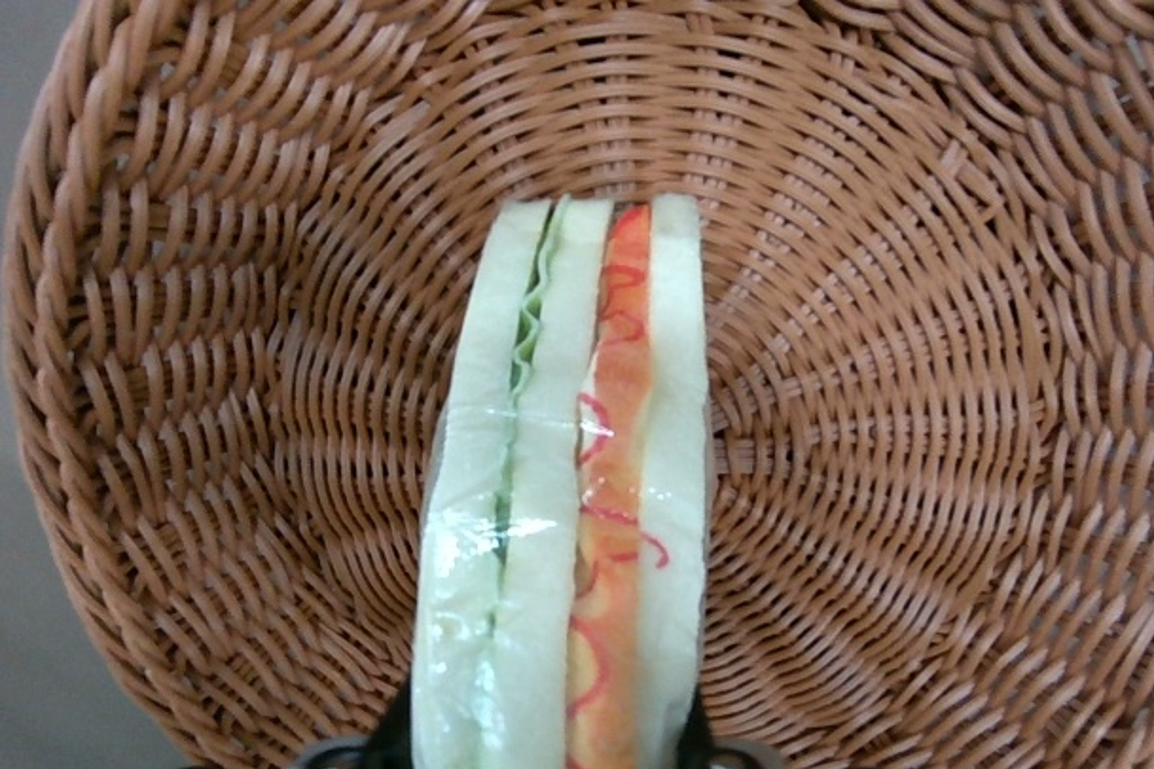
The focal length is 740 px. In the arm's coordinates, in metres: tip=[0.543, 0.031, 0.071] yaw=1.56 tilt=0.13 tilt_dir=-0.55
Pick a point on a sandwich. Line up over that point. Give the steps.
Sandwich: at (611, 493)
Where the gripper would land: (556, 699)
Offset right in the picture: about 0.013 m
Offset up in the picture: about 0.053 m
Picture right, in the arm's axes = (cos(yaw), sin(yaw)) = (cos(1.56), sin(1.56)) = (0.011, 1.000)
Picture up, in the arm's axes = (-sin(yaw), cos(yaw)) = (-1.000, 0.011)
Move = offset right * picture right + offset up * picture up = 0.013 * (0.011, 1.000) + 0.053 * (-1.000, 0.011) = (-0.053, 0.014) m
Goal = tip + move = (0.543, 0.031) + (-0.053, 0.014) = (0.490, 0.045) m
Length of the move = sqrt((-0.053)^2 + 0.014^2) = 0.055 m
Lined up before moving (within 0.02 m)? 0.055 >= 0.02, so no
